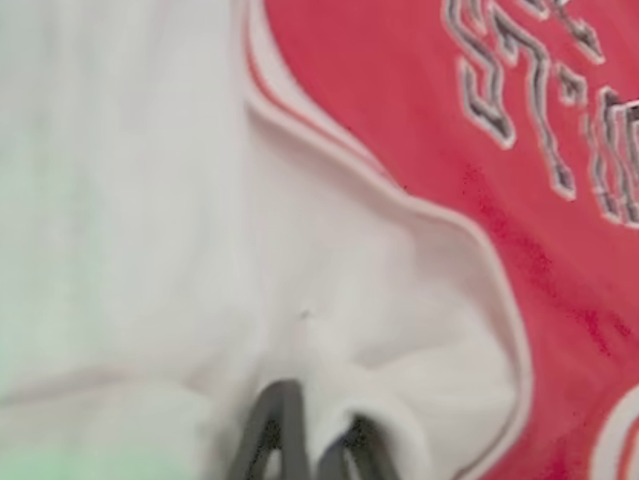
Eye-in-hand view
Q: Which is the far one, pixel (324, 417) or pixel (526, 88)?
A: pixel (526, 88)
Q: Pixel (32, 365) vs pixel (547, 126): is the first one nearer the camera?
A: Yes
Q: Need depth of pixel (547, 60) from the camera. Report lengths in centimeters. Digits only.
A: 27.2
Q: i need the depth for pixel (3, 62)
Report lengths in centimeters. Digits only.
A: 11.3
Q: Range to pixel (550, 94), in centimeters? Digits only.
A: 26.3
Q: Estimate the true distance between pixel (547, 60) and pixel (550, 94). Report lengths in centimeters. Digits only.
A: 1.7
